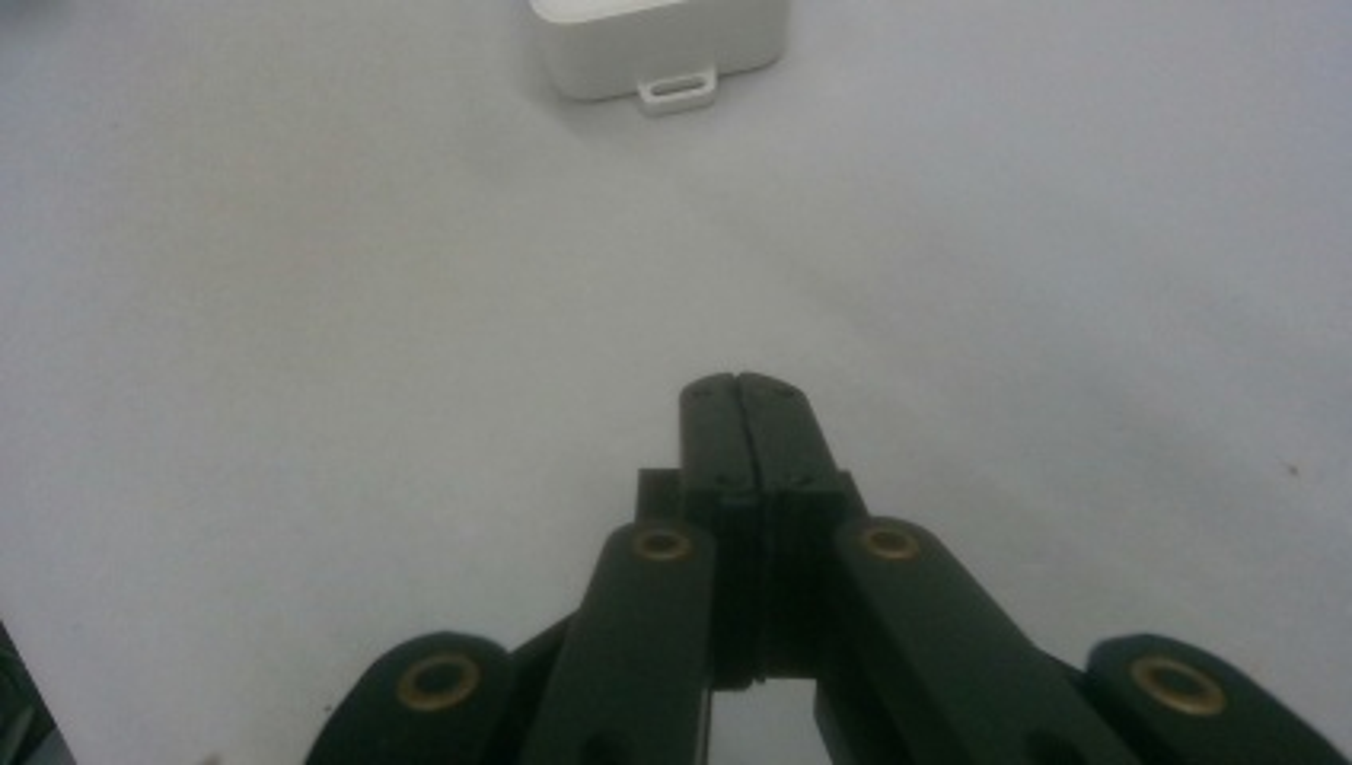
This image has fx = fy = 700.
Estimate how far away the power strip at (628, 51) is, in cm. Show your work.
True span ≈ 6.7 cm
Endpoints: (540, 51), (782, 51)
Apparent span = 782 - 540 = 242 px
Depth = focal length * true span / apparent span = 700 * 6.7 / 242 = 19.4 cm
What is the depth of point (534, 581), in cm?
15.0
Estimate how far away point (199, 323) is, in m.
0.18
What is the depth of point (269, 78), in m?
0.22
